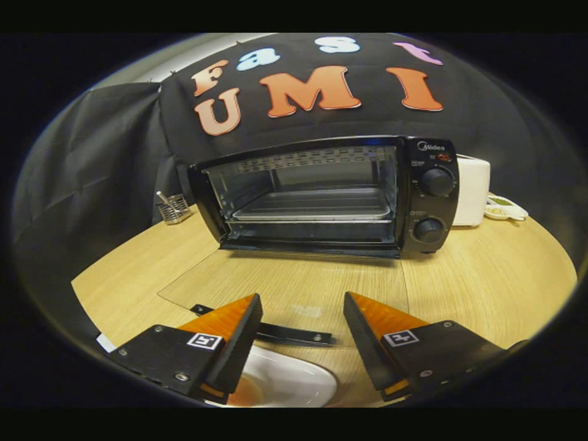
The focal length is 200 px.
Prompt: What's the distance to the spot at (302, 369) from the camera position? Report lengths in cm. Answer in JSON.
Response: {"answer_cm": 11.8}

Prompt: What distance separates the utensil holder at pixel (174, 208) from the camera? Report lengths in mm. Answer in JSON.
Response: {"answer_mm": 677}

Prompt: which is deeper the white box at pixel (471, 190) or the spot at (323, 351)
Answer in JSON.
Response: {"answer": "white box at pixel (471, 190)"}

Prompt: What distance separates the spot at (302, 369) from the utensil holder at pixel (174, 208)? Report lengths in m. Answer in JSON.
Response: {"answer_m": 0.754}

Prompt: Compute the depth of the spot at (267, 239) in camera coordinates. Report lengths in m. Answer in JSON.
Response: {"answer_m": 0.309}

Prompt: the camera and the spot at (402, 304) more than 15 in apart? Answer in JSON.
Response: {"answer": false}

